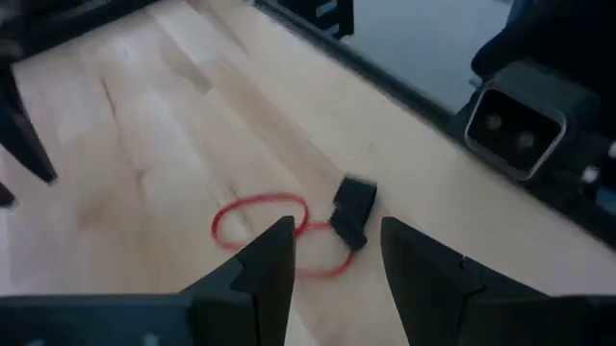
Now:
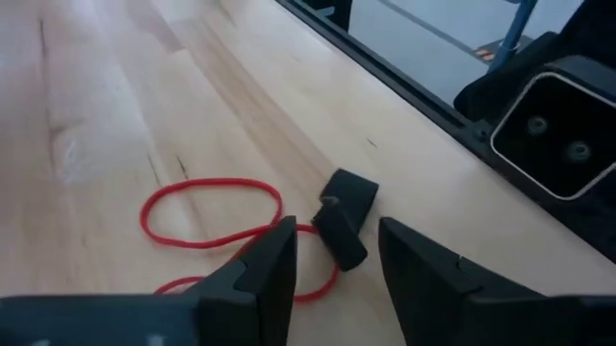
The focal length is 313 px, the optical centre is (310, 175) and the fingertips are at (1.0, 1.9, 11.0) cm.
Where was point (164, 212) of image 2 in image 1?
[227, 226]
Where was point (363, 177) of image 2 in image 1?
[364, 180]
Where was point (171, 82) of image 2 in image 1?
[210, 120]
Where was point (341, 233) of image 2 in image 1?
[349, 227]
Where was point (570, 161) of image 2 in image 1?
[521, 148]
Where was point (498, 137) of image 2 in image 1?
[470, 132]
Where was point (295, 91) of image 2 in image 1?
[308, 111]
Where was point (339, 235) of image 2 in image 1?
[348, 228]
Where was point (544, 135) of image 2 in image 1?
[501, 128]
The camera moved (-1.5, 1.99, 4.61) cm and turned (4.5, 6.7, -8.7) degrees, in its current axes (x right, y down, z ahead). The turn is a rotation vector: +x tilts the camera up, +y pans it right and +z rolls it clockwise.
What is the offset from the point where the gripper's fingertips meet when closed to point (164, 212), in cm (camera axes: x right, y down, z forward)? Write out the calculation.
In image 1: (227, 226)
Lens distortion: small
With the camera's turn undone = (227, 226) rotated by (-4.5, -6.7, 8.7) degrees = (176, 237)
Parallax in y = 237 - 212 = 25 px
Pixels from centre = 237 - 175 = 62 px
Depth = (focal length · move down - pixels from centre · move ahead) / parallax = (313 · 1.99 - 62 · 4.61) / 25 = (622.87 - 285.82) / 25 = 337.05 / 25 = 13.5 cm
Right of the camera = (x - centre x) · depth / focal length = (164 - 310) · 13.5 / 313 = -6.3 cm
Down from the camera = (y - centre y) · depth / focal length = (212 - 175) · 13.5 / 313 = 1.6 cm
From the fingertips = (right, down, depth) - fingertips = (-6.3, 1.6, 13.5) - (1.0, 1.9, 11.0) = (-7.3, -0.3, 2.5) cm
If I closed now, would that point be between the fingertips? no
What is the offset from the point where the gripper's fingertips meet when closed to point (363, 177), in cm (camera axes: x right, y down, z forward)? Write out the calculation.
In image 1: (364, 180)
Lens distortion: small
With the camera's turn undone = (364, 180) rotated by (-4.5, -6.7, 8.7) degrees = (324, 210)
Parallax in x = 324 - 363 = -39 px
Pixels from centre = 324 - 310 = 14 px
Depth = (focal length · move right - pixels from centre · move ahead) / parallax = (313 · (-1.5) - 14 · 4.61) / (-39) = (-469.5 - 64.54) / (-39) = -534.04 / (-39) = 13.7 cm
Right of the camera = (x - centre x) · depth / focal length = (363 - 310) · 13.7 / 313 = 2.3 cm
Down from the camera = (y - centre y) · depth / focal length = (177 - 175) · 13.7 / 313 = 0.1 cm
From the fingertips = (right, down, depth) - fingertips = (2.3, 0.1, 13.7) - (1.0, 1.9, 11.0) = (1.3, -1.8, 2.7) cm
If I closed now, would that point be between the fingertips? no
